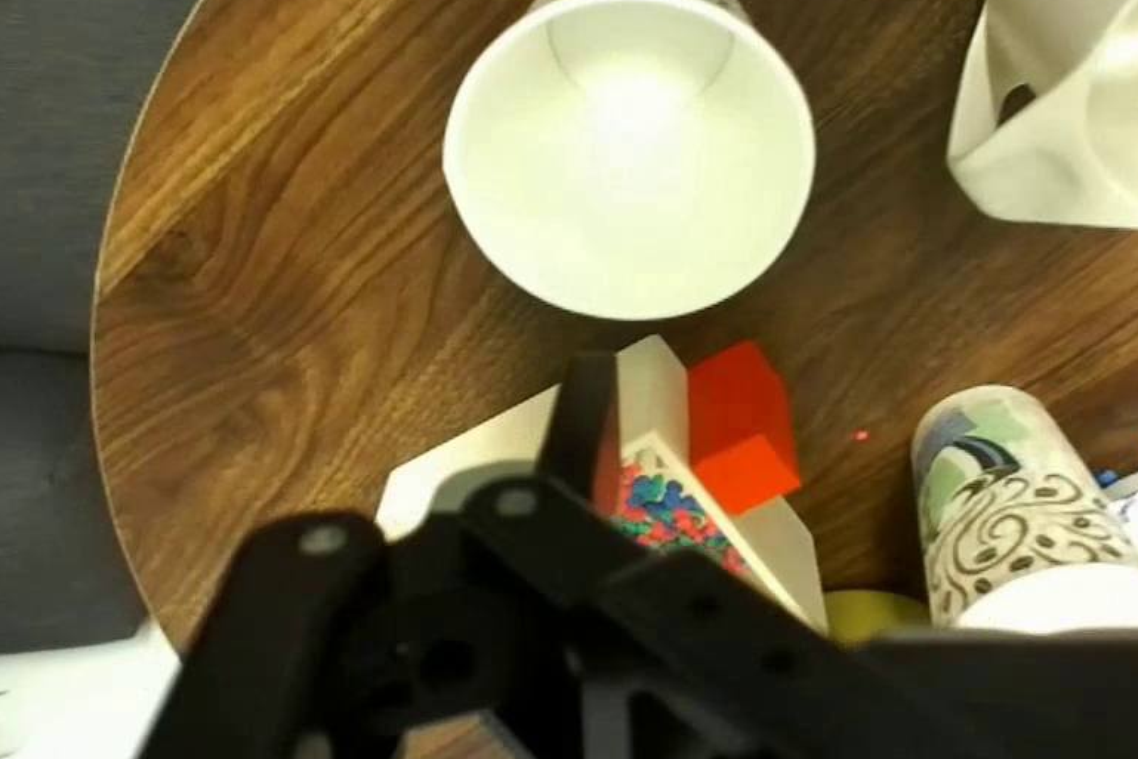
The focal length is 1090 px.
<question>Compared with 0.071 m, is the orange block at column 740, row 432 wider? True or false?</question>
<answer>false</answer>
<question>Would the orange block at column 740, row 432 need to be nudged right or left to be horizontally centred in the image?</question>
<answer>left</answer>
